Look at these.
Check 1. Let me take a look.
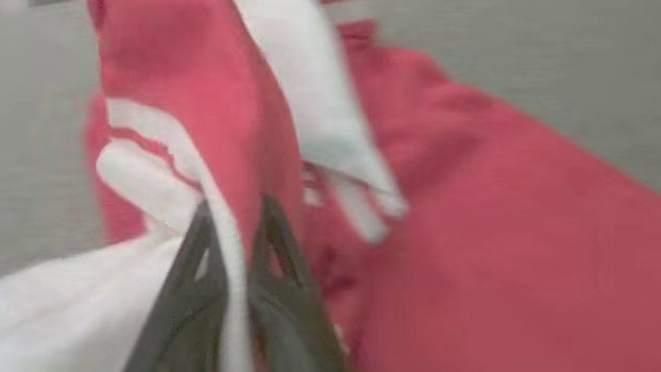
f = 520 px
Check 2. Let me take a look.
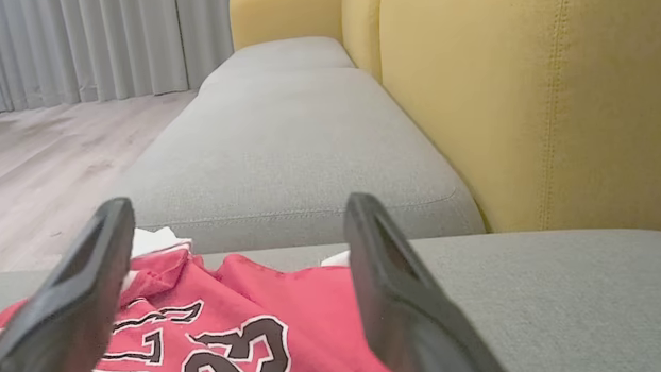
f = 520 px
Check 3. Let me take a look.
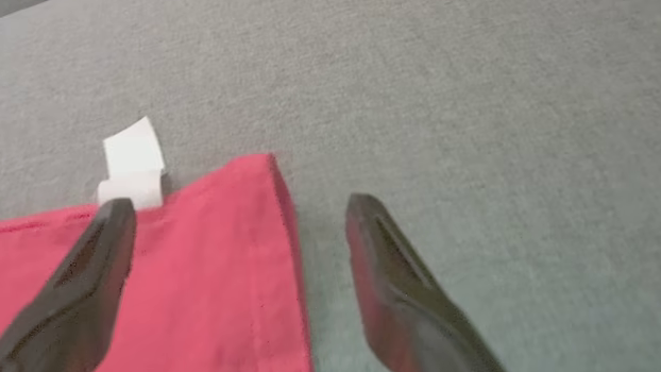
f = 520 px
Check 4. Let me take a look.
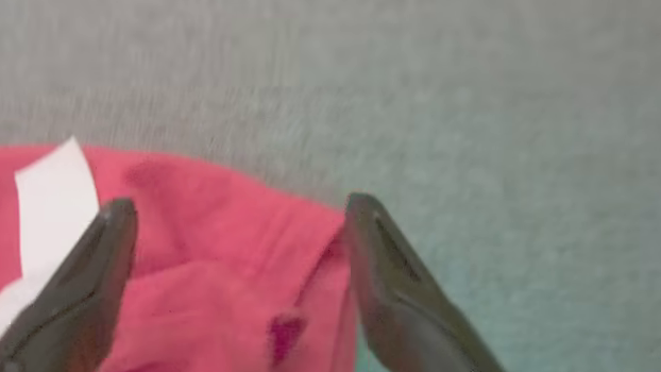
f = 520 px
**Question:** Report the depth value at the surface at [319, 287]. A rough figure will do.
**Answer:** The camera is separated from the surface at [319, 287] by 146mm.

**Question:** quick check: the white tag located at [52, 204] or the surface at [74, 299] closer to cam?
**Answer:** Comparing how far the white tag located at [52, 204] and the surface at [74, 299] are from the camera, the nearer is the surface at [74, 299].

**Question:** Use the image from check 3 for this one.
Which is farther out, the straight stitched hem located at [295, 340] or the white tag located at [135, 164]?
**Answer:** Ranking the straight stitched hem located at [295, 340] and the white tag located at [135, 164] by depth, the farther comes out as the white tag.

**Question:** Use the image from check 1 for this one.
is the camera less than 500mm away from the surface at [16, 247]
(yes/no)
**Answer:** Yes

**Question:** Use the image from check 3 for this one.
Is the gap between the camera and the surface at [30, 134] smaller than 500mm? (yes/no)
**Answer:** Yes

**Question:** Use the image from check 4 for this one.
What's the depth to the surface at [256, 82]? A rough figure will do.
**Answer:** The surface at [256, 82] has a depth from the camera of 175mm.

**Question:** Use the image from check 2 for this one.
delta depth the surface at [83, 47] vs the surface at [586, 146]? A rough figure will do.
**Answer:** The additional distance from the camera to the surface at [83, 47], beyond the surface at [586, 146], is 3045mm.

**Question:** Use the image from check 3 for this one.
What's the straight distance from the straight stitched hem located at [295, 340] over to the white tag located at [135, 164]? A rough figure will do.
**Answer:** The straight-line distance between the straight stitched hem located at [295, 340] and the white tag located at [135, 164] is 110mm.

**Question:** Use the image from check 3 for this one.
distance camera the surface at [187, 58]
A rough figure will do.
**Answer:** Seen from the camera, the surface at [187, 58] lies at a depth of 266mm.

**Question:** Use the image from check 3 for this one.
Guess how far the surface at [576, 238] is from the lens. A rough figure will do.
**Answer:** The distance from the camera to the surface at [576, 238] comes out to 192mm.

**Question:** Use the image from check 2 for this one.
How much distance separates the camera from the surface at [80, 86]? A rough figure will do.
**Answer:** Measured from the camera, the surface at [80, 86] is 3761mm away.

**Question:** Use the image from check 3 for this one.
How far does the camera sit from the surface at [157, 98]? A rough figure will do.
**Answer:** The depth of the surface at [157, 98] is 251mm.

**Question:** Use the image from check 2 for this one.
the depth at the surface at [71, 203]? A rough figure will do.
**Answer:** The surface at [71, 203] sits 1734mm from the camera.

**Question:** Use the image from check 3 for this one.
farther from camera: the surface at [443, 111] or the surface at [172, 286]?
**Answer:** When the surface at [443, 111] and the surface at [172, 286] are compared by camera distance, the farther is the surface at [443, 111].

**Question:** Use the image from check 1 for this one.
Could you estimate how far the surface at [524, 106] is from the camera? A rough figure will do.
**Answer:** Relative to the camera, the surface at [524, 106] sits at a depth of 224mm.

